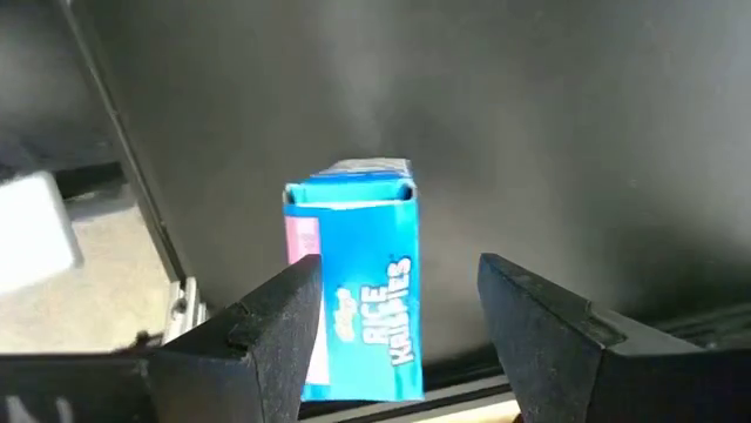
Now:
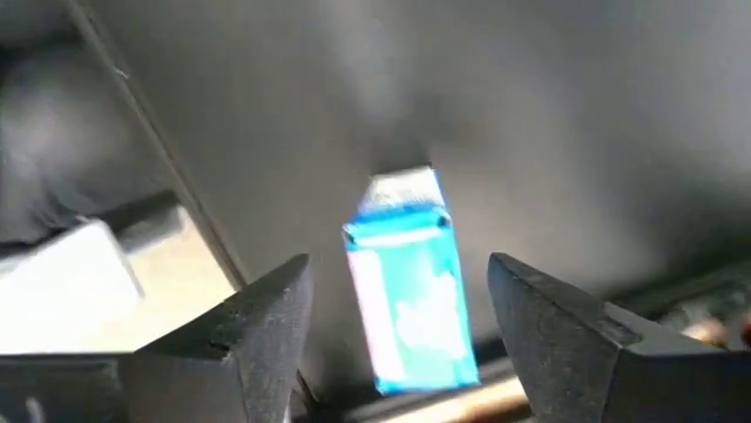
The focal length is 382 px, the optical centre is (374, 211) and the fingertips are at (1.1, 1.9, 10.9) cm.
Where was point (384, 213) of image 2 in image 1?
[337, 176]
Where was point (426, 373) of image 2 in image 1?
[361, 382]
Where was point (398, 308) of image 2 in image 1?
[338, 295]
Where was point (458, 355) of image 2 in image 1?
[404, 365]
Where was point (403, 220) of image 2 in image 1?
[358, 185]
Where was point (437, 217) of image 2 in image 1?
[400, 186]
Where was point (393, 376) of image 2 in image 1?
[319, 380]
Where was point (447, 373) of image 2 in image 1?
[389, 385]
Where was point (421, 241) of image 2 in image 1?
[378, 211]
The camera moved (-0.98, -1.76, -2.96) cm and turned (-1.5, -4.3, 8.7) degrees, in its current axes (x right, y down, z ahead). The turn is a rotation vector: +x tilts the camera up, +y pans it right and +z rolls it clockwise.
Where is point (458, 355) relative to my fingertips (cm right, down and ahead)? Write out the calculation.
In image 1: (404, 365)
Lens distortion: small
Without the rotation = (404, 365) rotated by (1.5, 4.3, -8.7) degrees = (455, 347)
Shift in y = 347 - 355 = -8 px, too small to triangulate
Depth by eye ≈ 14.8 cm
Right of the camera = (x - centre x) × depth / focal length = (458 - 374) × 14.8 / 382 = 3.3 cm
Down from the camera = (y - centre y) × depth / focal length = (355 - 211) × 14.8 / 382 = 5.6 cm
Offset = (right, down, depth) - fingertips = (3.3, 5.6, 14.8) - (1.1, 1.9, 10.9) = (2.2, 3.7, 3.9) cm
Would closing now pinch that exact spot? no
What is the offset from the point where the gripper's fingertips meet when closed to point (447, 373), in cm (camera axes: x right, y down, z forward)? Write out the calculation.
In image 1: (389, 385)
Lens distortion: small
Without the rotation = (389, 385) rotated by (1.5, 4.3, -8.7) degrees = (443, 368)
Shift in y = 368 - 373 = -5 px, too small to triangulate
Depth by eye ≈ 15.0 cm
Right of the camera = (x - centre x) × depth / focal length = (447 - 374) × 15.0 / 382 = 2.9 cm
Down from the camera = (y - centre y) × depth / focal length = (373 - 211) × 15.0 / 382 = 6.4 cm
Offset = (right, down, depth) - fingertips = (2.9, 6.4, 15.0) - (1.1, 1.9, 10.9) = (1.8, 4.5, 4.1) cm
Would closing now pinch that exact spot? no
